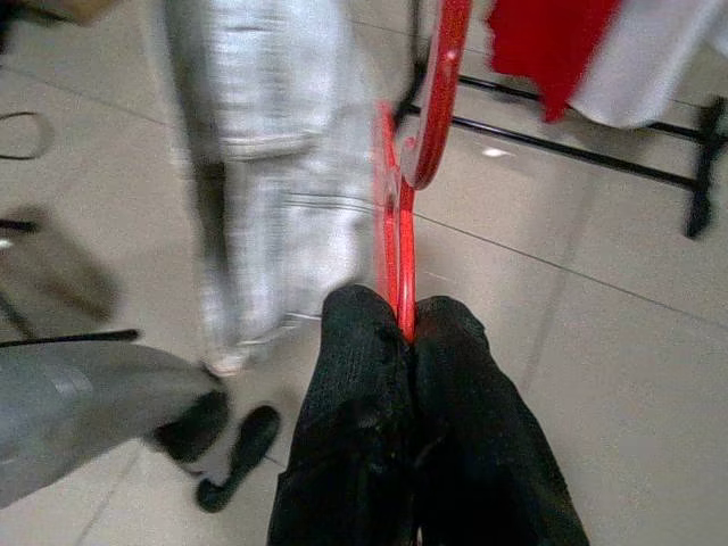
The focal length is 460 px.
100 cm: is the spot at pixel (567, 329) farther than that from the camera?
No.
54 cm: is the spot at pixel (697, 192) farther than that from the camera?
Yes.
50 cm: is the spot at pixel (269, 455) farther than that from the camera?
Yes.
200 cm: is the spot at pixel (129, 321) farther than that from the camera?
No.
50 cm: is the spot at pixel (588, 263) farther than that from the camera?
Yes.
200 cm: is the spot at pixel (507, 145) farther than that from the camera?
No.
